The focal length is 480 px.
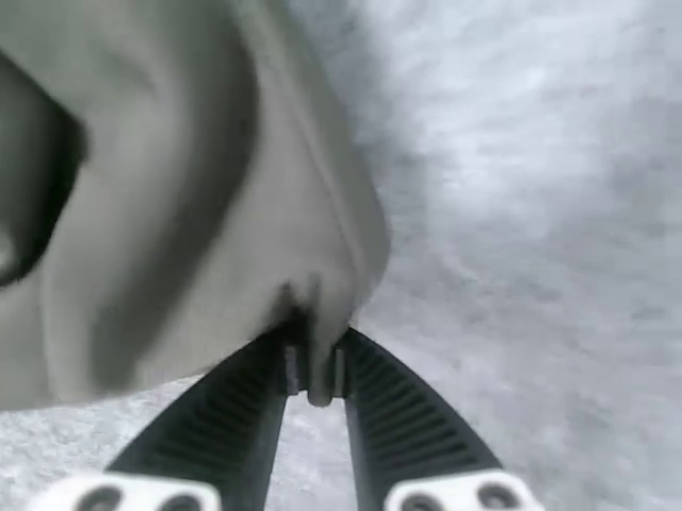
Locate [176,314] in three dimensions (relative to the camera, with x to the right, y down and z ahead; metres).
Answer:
(-0.048, 0.016, 0.133)

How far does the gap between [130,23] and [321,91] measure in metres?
0.040

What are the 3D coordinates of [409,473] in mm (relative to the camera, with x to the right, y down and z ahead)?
(10, 37, 82)

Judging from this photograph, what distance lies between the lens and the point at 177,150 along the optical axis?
108 millimetres

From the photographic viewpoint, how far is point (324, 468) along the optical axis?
0.166 meters

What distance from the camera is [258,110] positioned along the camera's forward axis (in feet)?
0.355

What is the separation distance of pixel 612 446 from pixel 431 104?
12.8 cm

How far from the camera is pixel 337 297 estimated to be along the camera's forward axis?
0.407 ft

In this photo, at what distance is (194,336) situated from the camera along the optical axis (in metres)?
0.135

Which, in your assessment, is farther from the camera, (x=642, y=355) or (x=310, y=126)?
(x=642, y=355)

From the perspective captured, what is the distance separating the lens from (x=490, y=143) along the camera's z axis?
0.113 meters

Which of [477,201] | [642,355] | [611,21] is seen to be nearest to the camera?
[611,21]

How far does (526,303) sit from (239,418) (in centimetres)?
8.4

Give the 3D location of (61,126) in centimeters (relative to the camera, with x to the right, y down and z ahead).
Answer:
(-6.6, -3.0, 11.0)

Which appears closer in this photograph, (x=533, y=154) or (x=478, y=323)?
(x=533, y=154)

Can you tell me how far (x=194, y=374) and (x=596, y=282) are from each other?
11.6 cm

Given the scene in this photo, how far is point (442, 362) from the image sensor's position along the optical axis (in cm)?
14.4

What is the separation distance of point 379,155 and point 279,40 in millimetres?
34

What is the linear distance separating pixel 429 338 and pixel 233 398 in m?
0.063

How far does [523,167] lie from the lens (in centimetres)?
11.6

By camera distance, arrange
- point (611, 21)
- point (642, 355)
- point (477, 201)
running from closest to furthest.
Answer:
1. point (611, 21)
2. point (477, 201)
3. point (642, 355)

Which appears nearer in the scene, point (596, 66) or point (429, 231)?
point (596, 66)

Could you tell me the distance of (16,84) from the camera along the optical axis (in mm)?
104
